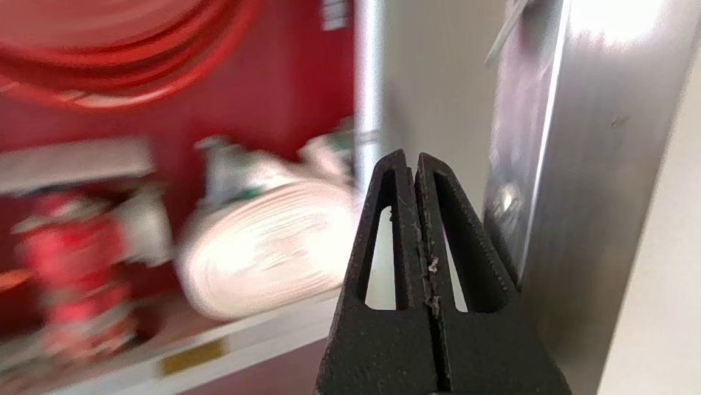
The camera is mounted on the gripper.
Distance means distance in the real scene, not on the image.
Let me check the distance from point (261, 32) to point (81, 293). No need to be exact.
about 44 centimeters
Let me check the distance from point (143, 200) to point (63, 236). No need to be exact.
about 10 centimeters
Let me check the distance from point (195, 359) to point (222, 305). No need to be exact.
about 8 centimeters
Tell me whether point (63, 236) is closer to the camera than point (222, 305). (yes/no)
yes
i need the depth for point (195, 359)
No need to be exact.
about 71 centimeters
